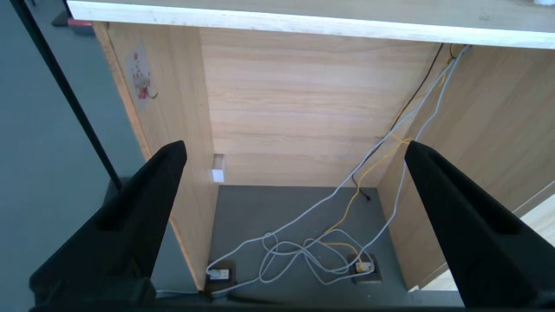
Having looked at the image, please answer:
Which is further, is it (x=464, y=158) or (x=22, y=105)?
(x=22, y=105)

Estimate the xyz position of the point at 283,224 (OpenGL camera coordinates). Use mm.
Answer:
(25, -230, -1248)

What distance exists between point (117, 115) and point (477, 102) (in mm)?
1440

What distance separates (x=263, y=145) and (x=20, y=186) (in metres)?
1.06

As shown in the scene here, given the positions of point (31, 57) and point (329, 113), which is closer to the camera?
point (329, 113)

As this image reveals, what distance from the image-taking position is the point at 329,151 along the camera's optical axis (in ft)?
3.94

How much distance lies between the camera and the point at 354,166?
128.3cm

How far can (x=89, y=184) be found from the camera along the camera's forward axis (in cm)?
126.3

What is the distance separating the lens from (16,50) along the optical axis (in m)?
1.74

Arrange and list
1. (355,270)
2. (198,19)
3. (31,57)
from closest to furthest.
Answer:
(198,19) → (355,270) → (31,57)

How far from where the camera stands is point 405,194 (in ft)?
3.77

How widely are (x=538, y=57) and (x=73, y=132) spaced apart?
173.4 cm

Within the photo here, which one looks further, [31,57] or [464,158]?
[31,57]

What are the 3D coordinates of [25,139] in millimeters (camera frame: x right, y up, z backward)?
(-1183, 149, -1383)

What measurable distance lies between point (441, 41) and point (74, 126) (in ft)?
5.30

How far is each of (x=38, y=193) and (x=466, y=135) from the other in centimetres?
161.2

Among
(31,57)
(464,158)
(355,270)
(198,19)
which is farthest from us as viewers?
(31,57)

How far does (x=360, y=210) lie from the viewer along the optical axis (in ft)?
4.32

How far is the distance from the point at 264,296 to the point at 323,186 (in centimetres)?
55.1

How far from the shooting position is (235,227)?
122.3 cm

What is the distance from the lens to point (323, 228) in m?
1.25

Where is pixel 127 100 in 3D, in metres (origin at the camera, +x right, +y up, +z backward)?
(-0.195, 0.092, -0.381)

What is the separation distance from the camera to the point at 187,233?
0.77 meters
